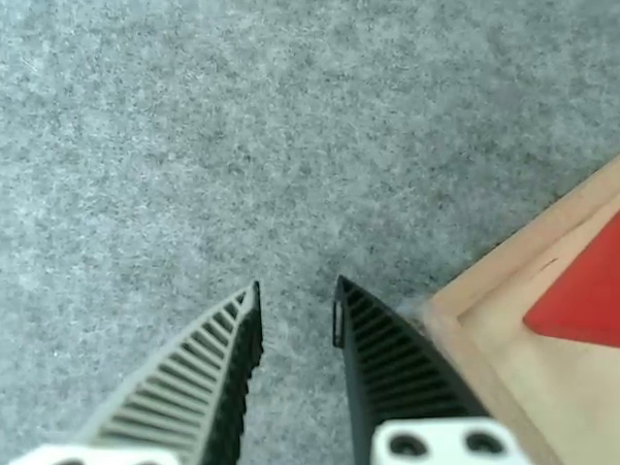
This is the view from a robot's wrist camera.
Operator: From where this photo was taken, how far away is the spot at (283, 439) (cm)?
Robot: 16.5
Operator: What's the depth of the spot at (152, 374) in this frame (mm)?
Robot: 92
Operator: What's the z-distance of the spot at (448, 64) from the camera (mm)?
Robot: 186
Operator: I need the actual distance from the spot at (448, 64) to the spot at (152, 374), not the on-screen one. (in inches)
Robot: 6.3
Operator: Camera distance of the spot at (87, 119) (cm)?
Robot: 17.7
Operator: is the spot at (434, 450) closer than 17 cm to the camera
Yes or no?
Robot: yes
